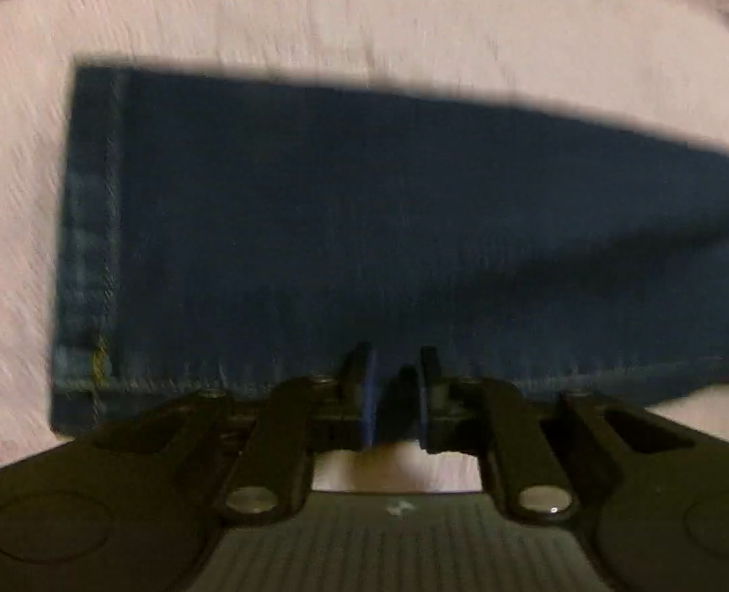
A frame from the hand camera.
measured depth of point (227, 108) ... 6.5 inches
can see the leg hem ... yes
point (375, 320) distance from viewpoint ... 6.6 inches
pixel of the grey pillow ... not visible
